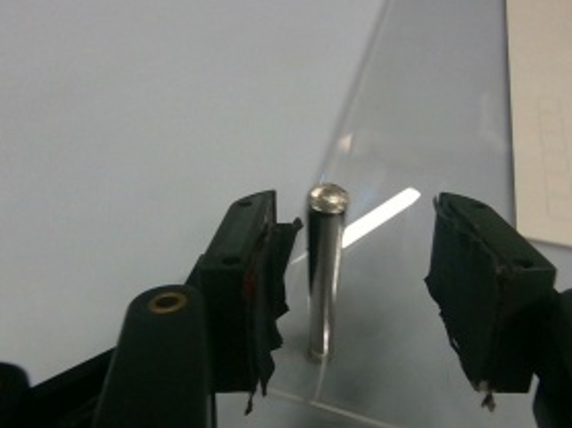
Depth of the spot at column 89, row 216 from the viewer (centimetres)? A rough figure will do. The spot at column 89, row 216 sits about 15 centimetres away.
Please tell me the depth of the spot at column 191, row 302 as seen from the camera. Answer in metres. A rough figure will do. Its depth is about 0.07 metres.
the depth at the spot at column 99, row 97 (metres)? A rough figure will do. Approximately 0.18 metres.
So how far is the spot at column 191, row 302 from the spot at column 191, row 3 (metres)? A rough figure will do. Approximately 0.19 metres.
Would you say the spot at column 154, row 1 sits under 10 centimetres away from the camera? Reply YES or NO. NO
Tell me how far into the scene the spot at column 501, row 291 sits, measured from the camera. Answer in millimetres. I'd estimate 69 millimetres.
